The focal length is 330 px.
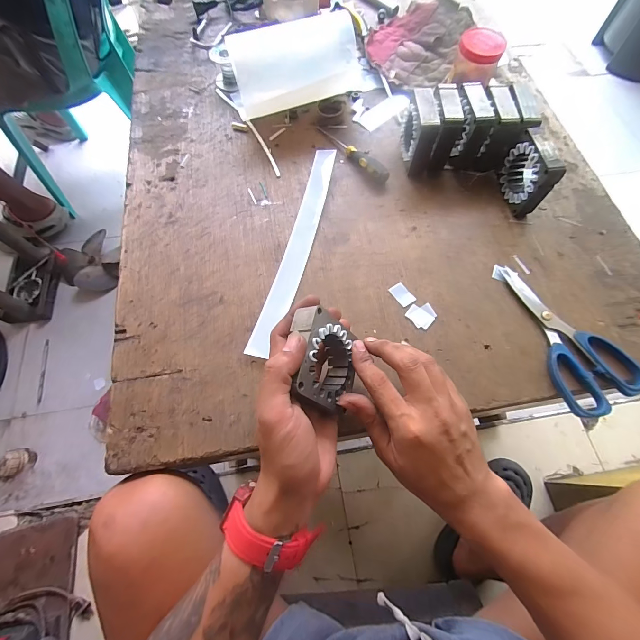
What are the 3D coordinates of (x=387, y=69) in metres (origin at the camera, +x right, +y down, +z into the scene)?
(0.106, -0.393, 0.517)

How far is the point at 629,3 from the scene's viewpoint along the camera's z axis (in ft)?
5.024

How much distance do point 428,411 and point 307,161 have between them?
375 millimetres

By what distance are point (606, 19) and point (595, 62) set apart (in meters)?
0.179

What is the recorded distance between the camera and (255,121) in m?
0.493

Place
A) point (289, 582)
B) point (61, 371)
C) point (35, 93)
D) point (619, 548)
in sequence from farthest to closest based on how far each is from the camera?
point (61, 371), point (35, 93), point (289, 582), point (619, 548)

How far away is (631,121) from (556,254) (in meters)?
1.944

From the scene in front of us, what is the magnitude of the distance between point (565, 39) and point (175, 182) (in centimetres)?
245.0

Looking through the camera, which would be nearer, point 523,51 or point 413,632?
point 413,632

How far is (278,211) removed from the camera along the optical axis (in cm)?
43.2

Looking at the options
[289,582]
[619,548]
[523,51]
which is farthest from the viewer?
[523,51]

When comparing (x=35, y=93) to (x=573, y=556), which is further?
(x=35, y=93)

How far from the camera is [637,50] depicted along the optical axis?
158.8cm

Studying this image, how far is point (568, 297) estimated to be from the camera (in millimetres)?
384

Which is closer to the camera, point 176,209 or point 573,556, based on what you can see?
point 573,556

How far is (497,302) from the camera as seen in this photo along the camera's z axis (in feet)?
1.250

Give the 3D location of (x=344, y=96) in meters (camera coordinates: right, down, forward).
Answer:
(0.039, -0.349, 0.515)

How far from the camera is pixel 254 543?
0.237 meters

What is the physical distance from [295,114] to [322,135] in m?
0.058

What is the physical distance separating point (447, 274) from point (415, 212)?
9.9 centimetres

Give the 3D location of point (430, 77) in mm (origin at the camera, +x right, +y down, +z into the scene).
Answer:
(177, -388, 526)

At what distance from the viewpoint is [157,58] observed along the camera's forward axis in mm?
555

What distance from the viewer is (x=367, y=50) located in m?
0.531
